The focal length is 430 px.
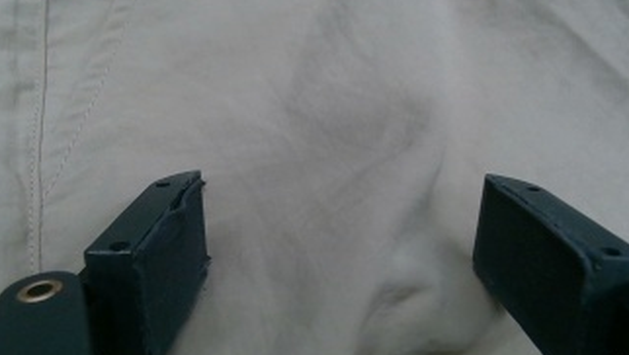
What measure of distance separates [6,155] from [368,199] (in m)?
0.099

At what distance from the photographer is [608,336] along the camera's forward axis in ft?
0.225

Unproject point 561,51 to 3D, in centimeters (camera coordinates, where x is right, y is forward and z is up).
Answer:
(9.0, 15.7, 4.6)

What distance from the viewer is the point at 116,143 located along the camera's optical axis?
119 millimetres

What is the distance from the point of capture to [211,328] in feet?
0.285

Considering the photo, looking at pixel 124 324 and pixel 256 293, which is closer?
pixel 124 324

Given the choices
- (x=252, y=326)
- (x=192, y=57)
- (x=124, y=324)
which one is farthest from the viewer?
(x=192, y=57)

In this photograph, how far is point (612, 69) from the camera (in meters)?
0.153

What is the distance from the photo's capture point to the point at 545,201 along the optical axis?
0.274ft

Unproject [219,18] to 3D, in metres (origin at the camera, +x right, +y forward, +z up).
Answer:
(-0.033, 0.148, 0.056)

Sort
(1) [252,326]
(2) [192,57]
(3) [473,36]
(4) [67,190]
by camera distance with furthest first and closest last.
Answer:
1. (3) [473,36]
2. (2) [192,57]
3. (4) [67,190]
4. (1) [252,326]

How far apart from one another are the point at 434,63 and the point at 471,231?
68mm

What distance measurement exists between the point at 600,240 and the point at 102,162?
0.381ft

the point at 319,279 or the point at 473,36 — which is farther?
the point at 473,36

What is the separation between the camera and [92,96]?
0.126 metres

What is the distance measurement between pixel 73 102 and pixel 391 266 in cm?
10.3

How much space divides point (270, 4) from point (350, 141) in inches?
2.54

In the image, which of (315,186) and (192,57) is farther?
(192,57)

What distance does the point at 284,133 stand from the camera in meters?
0.119

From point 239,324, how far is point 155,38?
0.101 meters

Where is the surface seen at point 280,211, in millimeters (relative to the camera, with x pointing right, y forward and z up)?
(-8, 100, -8)

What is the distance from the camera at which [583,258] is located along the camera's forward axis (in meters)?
0.068

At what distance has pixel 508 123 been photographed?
0.463 feet
